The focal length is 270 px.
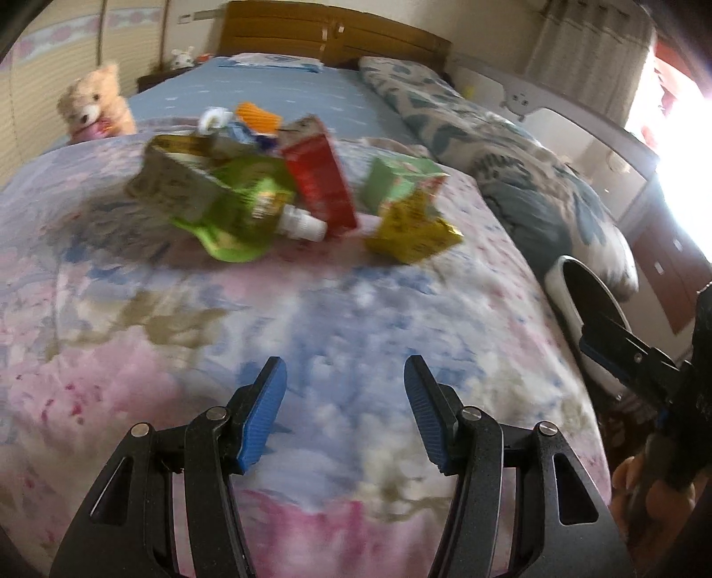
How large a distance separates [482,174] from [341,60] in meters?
1.893

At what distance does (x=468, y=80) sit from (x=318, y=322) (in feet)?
6.935

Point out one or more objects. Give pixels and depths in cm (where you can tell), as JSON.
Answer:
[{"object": "green carton", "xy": [397, 178], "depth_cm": 21.9}, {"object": "green spouted pouch", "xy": [240, 209], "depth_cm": 15.4}, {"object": "wooden headboard", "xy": [338, 33]}, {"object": "rolled duvet", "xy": [511, 160], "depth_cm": 41.4}, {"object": "teddy bear", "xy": [95, 105]}, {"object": "red carton", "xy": [317, 178], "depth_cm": 16.5}]

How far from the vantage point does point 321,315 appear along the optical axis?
16.6 cm

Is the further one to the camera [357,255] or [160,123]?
[160,123]

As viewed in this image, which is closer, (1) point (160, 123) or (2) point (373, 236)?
(2) point (373, 236)

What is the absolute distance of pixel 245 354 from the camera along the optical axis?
13.9cm

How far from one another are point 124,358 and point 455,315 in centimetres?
21.9

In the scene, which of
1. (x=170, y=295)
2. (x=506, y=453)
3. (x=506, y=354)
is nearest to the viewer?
(x=506, y=453)

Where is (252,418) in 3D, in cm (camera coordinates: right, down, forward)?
(-2.8, 4.0, 7.6)

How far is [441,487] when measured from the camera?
11.1 cm

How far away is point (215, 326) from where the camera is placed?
14.4 centimetres

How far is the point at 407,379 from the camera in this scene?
11.2cm

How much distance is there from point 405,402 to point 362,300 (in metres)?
0.071

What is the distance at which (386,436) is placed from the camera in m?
0.127

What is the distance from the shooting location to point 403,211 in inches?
7.21

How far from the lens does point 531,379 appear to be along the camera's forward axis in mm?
166

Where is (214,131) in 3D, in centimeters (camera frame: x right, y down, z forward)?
(-9.3, -11.7, 15.9)
